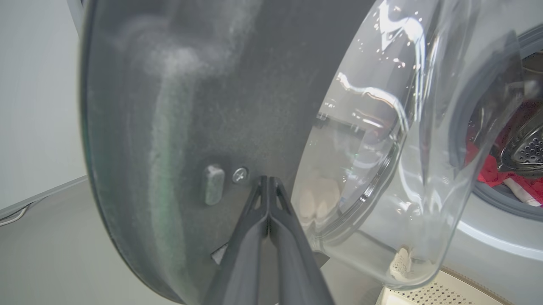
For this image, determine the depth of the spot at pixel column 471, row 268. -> roughly 0.421 metres
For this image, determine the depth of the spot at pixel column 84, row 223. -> roughly 0.563 metres
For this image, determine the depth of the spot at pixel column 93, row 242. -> roughly 0.526 metres
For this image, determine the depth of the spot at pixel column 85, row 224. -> roughly 0.562 metres
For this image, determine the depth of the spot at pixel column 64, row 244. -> roughly 0.511 metres
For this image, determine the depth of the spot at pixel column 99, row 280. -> roughly 0.459 metres
